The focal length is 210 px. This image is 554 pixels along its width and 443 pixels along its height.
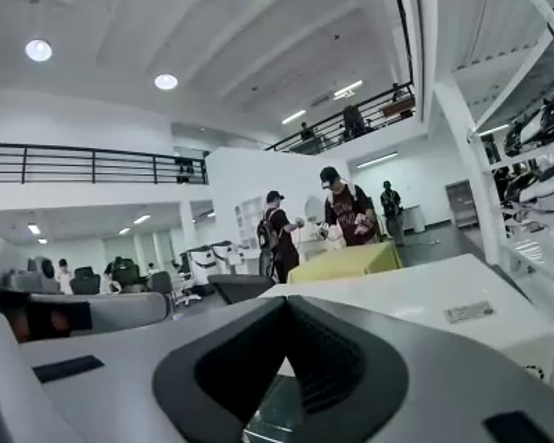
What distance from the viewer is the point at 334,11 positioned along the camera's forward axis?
10.455 ft

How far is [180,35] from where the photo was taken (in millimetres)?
3299

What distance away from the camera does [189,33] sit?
3.318 metres

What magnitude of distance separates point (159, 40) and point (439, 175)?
7.312m

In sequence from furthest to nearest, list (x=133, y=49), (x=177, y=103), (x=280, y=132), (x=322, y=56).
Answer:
1. (x=280, y=132)
2. (x=177, y=103)
3. (x=322, y=56)
4. (x=133, y=49)

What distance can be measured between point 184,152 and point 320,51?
15.192 ft

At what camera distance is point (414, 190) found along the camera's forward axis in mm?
4574

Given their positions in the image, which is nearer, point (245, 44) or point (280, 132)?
point (245, 44)

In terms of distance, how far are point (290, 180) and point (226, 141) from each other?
3.231 m

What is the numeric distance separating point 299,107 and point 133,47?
15.456 ft

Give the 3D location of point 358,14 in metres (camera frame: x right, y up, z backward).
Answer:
(1.786, 4.569, -3.102)

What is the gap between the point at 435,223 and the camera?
4382 mm

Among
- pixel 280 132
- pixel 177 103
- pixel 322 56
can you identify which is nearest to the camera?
pixel 322 56

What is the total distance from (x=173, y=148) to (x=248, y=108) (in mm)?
2661

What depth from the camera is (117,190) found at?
13.185 feet

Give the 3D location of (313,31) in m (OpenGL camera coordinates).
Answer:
(0.816, 4.389, -3.608)

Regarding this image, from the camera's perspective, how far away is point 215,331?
0.076m

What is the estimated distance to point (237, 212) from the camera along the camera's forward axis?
16.415 ft

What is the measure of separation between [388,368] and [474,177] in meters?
3.012

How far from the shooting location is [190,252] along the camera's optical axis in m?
4.670

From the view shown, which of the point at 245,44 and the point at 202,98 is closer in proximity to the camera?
the point at 245,44

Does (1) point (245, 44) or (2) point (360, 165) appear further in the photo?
(2) point (360, 165)

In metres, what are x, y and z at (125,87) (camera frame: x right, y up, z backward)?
(-3.764, 3.103, -3.823)
